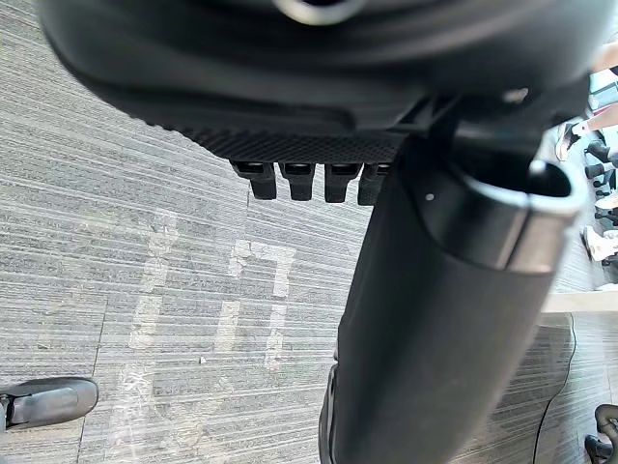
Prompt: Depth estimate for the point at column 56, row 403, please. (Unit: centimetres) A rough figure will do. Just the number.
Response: 44

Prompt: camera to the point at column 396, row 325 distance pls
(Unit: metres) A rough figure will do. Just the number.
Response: 0.05

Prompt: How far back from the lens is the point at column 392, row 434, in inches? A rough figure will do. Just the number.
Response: 2

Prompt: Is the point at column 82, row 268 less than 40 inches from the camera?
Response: Yes

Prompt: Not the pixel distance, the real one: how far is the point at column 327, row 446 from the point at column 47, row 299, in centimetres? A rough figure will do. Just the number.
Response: 59

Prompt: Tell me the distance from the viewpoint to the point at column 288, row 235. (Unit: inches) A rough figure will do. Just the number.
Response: 30

